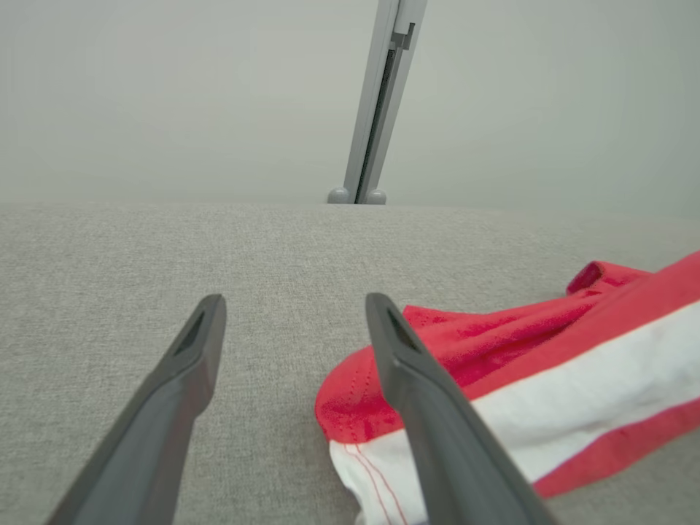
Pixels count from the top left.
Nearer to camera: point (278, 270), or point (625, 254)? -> Closer: point (278, 270)
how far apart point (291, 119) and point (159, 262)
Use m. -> About 0.438 m apart.
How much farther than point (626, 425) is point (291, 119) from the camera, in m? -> 0.445 m more distance.
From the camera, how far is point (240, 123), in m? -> Close to 0.568 m.
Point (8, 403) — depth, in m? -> Somewhere near 0.125 m.
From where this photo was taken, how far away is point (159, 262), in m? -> 0.219 m, roughly.
